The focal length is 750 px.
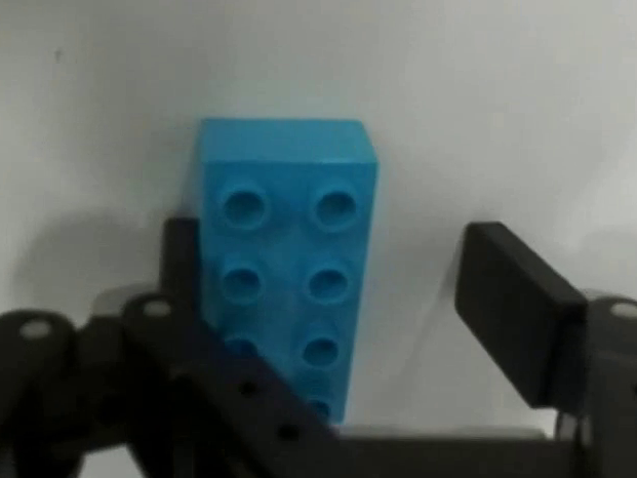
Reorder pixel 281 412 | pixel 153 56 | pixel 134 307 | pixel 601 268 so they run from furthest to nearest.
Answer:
pixel 601 268, pixel 153 56, pixel 134 307, pixel 281 412

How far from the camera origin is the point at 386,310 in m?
0.174

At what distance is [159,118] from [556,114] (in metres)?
0.077

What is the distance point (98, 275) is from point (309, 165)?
58 millimetres

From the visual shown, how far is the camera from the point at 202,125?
145mm

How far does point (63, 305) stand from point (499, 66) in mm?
104

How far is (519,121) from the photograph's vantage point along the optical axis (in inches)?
6.08

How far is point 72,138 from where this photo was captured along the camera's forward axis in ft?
0.480

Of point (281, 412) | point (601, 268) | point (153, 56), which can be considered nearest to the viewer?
point (281, 412)

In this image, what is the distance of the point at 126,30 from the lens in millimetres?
137

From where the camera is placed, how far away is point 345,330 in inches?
6.09

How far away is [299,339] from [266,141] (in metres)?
0.041

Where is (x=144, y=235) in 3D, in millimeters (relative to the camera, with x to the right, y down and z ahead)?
(-37, -1, 158)

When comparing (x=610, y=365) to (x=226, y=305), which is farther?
(x=226, y=305)

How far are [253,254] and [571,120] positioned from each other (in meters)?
0.067

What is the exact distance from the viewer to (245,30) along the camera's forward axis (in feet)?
0.459

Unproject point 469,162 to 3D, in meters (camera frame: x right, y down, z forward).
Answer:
(0.030, -0.015, 0.158)

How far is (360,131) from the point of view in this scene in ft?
0.483

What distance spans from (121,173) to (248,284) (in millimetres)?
35

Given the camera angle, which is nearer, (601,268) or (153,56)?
(153,56)

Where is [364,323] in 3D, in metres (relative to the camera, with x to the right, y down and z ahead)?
(0.010, 0.019, 0.175)

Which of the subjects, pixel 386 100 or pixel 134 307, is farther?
pixel 386 100

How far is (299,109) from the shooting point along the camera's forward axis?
0.488 feet
